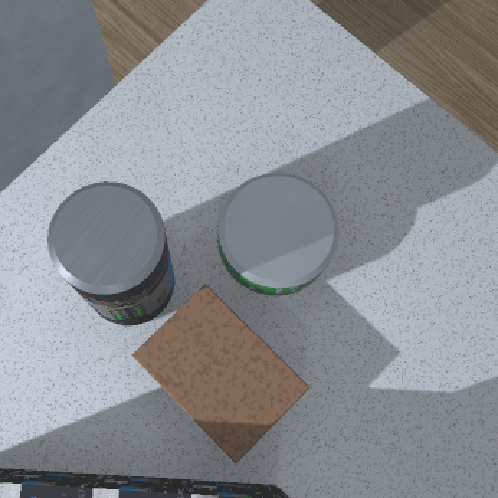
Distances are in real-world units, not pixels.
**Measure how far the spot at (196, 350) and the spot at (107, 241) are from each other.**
111 mm

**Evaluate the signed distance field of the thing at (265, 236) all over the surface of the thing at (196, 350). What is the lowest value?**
22 mm

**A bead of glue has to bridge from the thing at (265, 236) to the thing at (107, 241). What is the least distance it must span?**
36 mm

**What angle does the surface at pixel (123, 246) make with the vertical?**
90 deg

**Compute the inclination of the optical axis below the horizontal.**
74 deg

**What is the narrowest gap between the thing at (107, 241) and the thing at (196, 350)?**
12 mm

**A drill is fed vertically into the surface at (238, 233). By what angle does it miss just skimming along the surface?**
90 deg

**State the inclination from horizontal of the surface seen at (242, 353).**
0 deg

